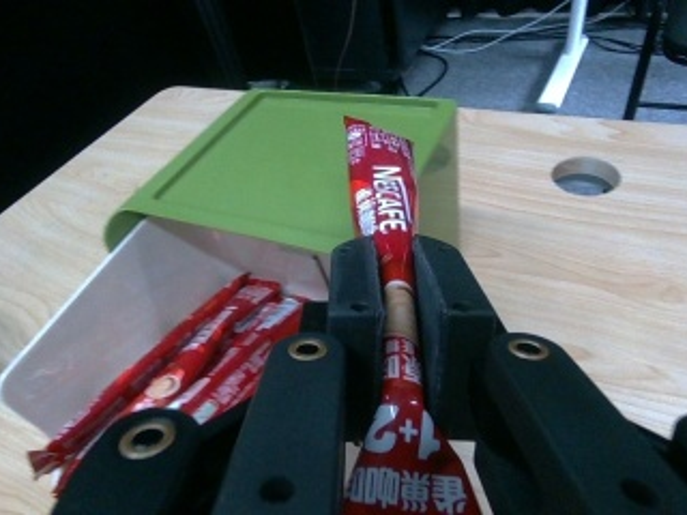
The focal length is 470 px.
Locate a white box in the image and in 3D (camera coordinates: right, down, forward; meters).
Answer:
(121, 307), at (-0.113, 0.026, 0.235)

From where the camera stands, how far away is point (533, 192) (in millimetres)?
370

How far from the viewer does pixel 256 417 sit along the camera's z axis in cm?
5.9

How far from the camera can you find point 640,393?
0.248 meters

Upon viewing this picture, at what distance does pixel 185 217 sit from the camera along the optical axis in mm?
217

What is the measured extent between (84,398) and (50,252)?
0.269 metres

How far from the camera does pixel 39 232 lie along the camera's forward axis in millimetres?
459

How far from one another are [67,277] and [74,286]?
0.051ft

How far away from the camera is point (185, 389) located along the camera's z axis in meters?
0.224

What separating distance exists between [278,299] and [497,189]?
20.6 cm

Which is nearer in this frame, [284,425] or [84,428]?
[284,425]

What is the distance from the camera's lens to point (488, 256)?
1.094ft

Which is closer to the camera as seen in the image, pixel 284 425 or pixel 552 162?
pixel 284 425

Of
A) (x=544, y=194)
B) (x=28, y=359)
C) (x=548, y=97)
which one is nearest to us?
(x=28, y=359)

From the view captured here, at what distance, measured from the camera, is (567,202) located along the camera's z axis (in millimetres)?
355

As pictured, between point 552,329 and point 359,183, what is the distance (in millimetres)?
195

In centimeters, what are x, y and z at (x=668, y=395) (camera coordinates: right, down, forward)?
(17.2, 7.3, 24.4)

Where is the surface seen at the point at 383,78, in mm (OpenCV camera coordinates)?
(139, -627, 1627)
